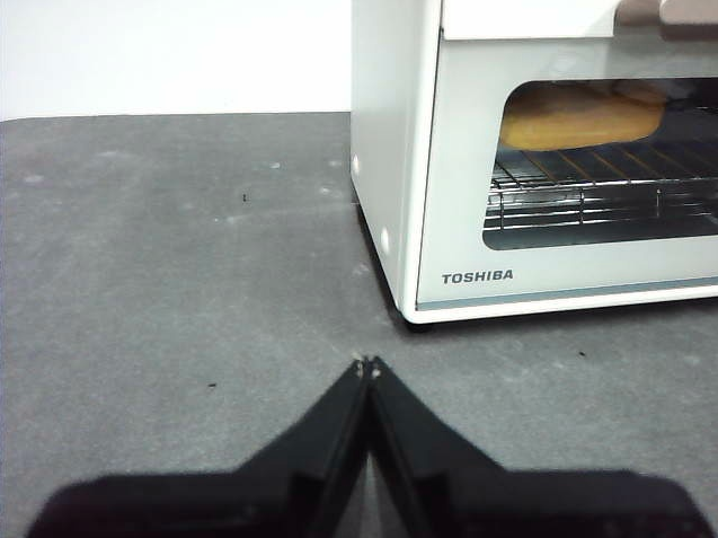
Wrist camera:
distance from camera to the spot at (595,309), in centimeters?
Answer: 34.1 cm.
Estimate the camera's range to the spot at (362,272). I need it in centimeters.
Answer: 37.4 cm.
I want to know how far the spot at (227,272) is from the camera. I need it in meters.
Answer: 0.372 m.
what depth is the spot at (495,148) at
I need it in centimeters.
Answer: 23.5 cm.
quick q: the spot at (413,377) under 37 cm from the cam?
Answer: Yes.
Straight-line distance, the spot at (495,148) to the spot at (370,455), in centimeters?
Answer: 16.4 cm.
